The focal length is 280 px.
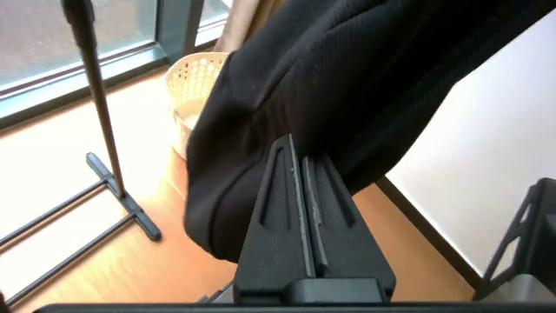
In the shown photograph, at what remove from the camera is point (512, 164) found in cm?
112.9

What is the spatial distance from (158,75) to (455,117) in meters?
1.369

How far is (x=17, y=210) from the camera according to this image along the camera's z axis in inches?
36.09

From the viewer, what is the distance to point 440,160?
1316mm

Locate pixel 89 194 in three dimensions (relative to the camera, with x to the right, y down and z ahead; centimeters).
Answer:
(-67.7, 13.5, 101.7)

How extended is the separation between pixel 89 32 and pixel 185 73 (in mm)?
768

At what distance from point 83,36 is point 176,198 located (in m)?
0.820

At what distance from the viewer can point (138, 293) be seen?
0.919 meters

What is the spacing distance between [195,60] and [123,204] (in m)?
0.616

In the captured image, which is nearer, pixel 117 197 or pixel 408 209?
pixel 117 197

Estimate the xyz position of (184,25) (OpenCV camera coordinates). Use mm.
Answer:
(-376, -545, 1165)

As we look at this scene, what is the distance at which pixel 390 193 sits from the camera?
1576 mm

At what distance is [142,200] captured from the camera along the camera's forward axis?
107.7 centimetres

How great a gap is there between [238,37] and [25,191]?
0.983 metres

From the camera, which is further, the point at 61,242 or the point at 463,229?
the point at 463,229

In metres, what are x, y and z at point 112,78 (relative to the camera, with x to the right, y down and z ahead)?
(-0.702, -0.338, 1.209)

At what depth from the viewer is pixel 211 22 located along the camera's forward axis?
155.4 cm

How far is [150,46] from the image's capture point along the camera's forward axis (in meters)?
1.338

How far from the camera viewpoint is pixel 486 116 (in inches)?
43.49

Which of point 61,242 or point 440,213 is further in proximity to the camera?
point 440,213

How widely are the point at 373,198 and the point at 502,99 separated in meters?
0.740
